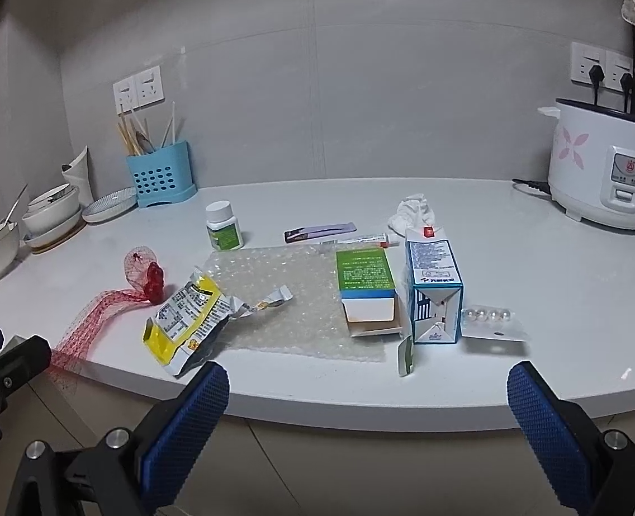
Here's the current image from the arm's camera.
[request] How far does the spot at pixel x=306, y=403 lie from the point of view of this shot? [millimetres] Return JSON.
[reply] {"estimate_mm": 256}
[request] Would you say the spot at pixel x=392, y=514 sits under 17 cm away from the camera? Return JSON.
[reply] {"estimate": false}
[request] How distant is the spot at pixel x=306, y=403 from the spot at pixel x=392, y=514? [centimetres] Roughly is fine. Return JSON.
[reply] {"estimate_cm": 33}
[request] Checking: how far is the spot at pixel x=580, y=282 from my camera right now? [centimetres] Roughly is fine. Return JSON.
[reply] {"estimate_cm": 32}
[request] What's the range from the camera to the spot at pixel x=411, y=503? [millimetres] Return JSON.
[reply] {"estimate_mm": 369}
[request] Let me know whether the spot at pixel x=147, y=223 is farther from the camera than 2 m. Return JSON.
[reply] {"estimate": false}
